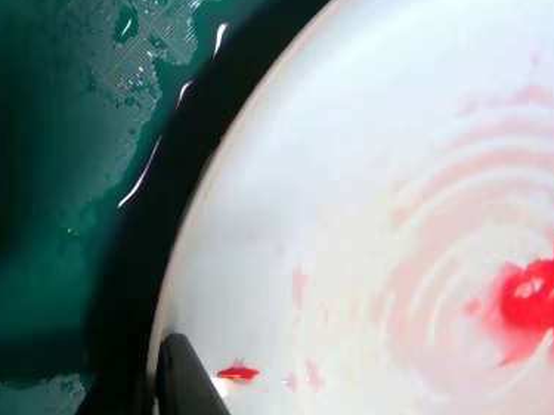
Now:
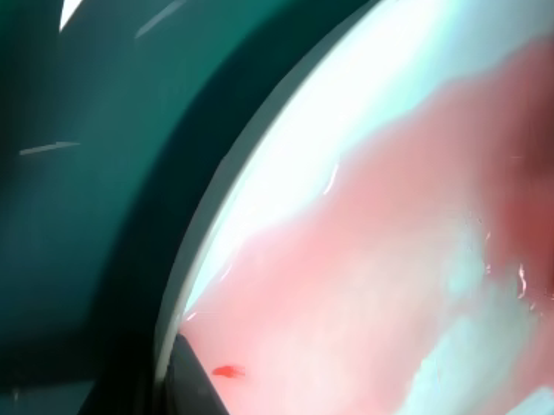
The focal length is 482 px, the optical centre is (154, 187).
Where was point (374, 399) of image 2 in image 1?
out of view
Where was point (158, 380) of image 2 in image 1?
on the gripper
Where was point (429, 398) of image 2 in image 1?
out of view
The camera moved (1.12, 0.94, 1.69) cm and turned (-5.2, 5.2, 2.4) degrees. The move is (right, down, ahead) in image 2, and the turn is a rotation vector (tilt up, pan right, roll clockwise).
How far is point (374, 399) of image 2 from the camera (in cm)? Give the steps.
In image 1: out of view, so can't triangulate
Depth ~ 12.4 cm
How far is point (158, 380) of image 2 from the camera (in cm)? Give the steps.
In image 1: it moves with the camera, so can't triangulate
Depth ~ 8.4 cm
